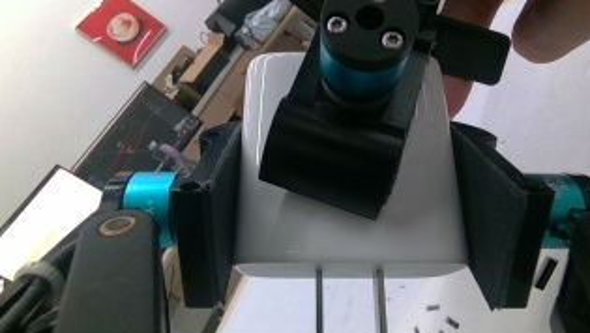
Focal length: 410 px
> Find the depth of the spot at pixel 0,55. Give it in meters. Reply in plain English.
Roughly 2.79 metres.
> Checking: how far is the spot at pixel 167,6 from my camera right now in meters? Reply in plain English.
I'd estimate 3.32 metres.
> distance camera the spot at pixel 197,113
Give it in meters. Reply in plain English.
It's 2.65 metres away.
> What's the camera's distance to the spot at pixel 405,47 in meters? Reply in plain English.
0.07 metres from the camera.
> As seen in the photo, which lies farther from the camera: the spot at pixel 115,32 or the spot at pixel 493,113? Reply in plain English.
The spot at pixel 115,32, it's more distant.
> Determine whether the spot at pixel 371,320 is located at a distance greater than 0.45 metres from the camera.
no
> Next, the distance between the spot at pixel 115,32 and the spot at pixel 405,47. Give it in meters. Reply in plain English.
It's about 3.52 metres.
